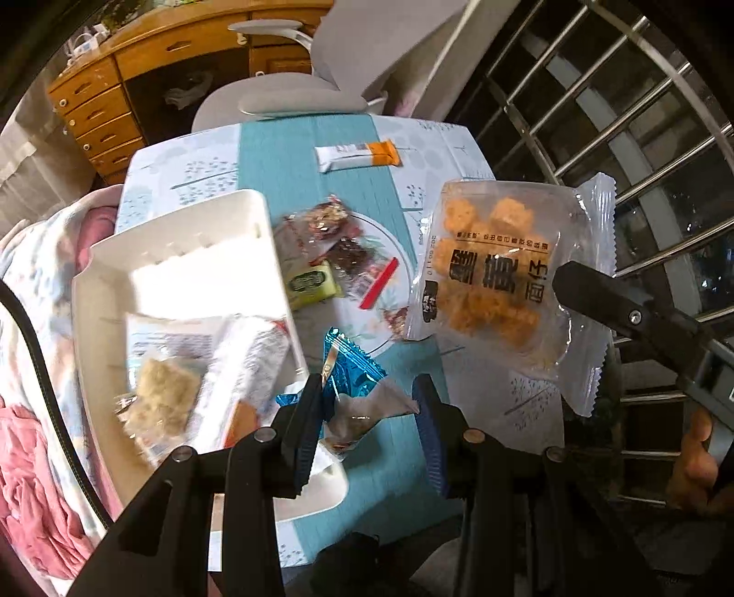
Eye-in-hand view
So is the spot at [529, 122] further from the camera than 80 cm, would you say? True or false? False.
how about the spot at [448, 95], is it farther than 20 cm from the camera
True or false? True.
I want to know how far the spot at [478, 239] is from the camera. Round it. 12 cm.
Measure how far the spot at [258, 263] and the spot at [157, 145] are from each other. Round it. 32 cm.
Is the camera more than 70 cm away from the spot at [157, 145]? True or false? False.
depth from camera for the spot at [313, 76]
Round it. 69 cm.
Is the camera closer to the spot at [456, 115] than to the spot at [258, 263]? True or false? False.
